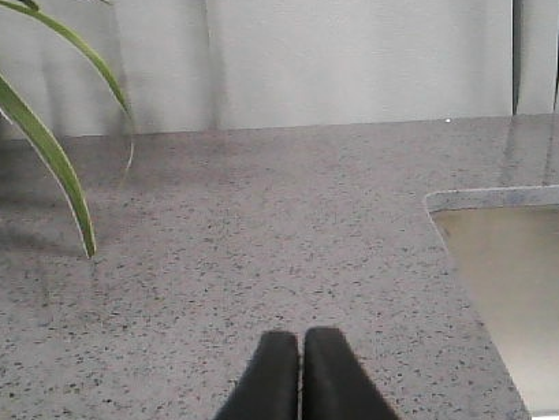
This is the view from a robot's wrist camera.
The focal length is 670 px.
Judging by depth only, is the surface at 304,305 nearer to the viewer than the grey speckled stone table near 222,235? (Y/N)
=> Y
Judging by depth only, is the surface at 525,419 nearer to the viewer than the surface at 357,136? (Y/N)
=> Y
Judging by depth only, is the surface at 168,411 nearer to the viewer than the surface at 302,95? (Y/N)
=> Y
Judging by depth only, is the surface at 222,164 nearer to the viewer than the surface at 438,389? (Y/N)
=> N
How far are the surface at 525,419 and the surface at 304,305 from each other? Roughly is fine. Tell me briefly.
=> It's about 5in.
